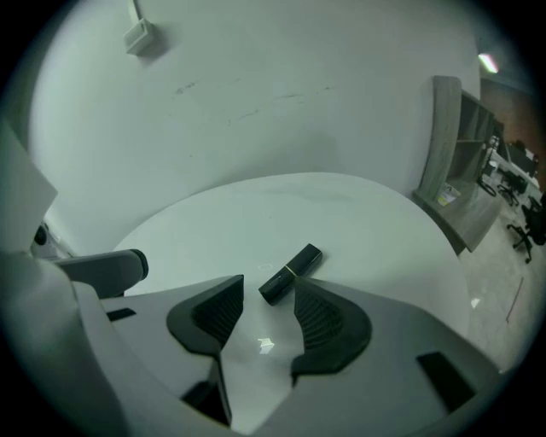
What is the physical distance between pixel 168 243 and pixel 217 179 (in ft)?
0.843

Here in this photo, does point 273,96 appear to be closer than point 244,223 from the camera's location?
No

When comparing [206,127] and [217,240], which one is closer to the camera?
[217,240]

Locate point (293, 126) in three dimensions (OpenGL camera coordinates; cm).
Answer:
(6.7, 26.3, -33.7)

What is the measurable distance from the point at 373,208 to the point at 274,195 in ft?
0.617

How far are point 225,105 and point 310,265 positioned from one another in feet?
1.400

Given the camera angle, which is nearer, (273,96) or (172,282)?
(172,282)

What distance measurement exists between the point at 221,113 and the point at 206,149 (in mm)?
120

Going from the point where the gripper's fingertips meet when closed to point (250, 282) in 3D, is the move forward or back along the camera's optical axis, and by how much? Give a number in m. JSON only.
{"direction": "forward", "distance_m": 0.044}

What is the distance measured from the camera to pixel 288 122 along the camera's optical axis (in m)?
0.329

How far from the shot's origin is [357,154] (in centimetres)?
39.4

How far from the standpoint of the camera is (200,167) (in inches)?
15.33

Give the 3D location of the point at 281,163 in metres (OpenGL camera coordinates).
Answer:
(0.037, 0.170, -0.405)

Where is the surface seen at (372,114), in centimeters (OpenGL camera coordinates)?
(34.5, 34.0, -30.2)

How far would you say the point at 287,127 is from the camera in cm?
33.8

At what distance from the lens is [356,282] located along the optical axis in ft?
0.376

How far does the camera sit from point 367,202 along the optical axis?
0.601ft

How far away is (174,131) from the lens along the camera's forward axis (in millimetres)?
305

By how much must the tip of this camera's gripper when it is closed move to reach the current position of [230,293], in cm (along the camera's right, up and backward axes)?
(-1.9, 0.2, 3.1)

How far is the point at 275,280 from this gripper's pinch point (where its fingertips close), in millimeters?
27

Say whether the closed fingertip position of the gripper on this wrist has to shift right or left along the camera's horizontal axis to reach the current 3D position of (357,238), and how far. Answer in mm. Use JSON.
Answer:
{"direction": "right", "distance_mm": 121}

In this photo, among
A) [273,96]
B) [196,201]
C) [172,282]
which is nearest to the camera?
[172,282]

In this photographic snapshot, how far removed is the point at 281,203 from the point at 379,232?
168 millimetres

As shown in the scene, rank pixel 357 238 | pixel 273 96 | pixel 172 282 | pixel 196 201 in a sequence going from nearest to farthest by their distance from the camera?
pixel 357 238, pixel 172 282, pixel 273 96, pixel 196 201

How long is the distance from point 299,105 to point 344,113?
147 mm

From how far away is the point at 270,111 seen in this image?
1.009 feet

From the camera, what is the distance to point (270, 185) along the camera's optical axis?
1.016ft
